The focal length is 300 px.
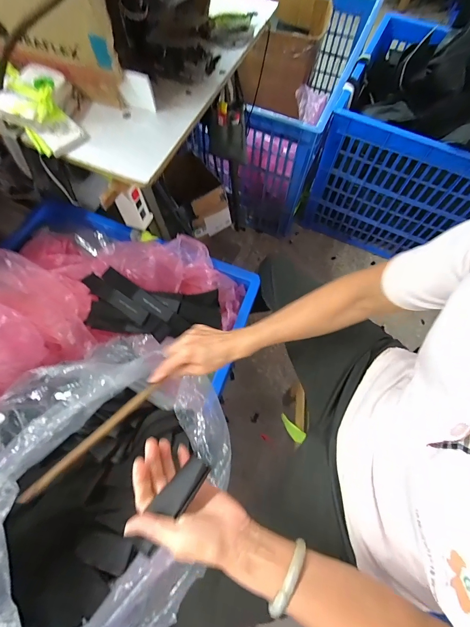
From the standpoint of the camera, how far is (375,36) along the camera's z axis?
108.5 cm

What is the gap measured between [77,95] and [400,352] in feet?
2.295

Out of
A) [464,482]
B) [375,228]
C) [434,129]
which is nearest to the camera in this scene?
[464,482]

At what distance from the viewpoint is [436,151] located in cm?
81.7

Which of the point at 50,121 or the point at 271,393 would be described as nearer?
the point at 50,121

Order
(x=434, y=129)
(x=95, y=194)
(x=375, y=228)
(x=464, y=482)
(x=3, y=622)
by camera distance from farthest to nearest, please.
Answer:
1. (x=375, y=228)
2. (x=434, y=129)
3. (x=95, y=194)
4. (x=3, y=622)
5. (x=464, y=482)

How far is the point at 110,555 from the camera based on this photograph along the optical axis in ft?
1.511

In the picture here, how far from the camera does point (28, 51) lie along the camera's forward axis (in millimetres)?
480

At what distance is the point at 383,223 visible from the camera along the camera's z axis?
1.103 metres

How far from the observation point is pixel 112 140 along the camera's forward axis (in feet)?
1.768

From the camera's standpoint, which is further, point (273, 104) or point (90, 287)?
point (273, 104)

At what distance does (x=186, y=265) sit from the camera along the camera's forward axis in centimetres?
72.6

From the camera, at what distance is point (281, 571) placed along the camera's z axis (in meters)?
0.301

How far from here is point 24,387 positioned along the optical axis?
1.809ft

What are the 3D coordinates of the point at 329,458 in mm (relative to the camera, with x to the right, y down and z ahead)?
(144, 220, 450)

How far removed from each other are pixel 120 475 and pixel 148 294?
0.363 metres

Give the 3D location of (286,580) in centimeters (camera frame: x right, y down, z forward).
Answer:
(5.1, 26.2, 29.0)

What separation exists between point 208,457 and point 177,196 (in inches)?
30.32

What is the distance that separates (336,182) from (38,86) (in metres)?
0.907

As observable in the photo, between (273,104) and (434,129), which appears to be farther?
(273,104)

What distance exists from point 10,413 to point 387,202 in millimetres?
1189

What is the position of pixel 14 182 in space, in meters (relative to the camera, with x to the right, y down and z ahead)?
(-0.600, -0.356, 0.804)

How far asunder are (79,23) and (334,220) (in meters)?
1.004
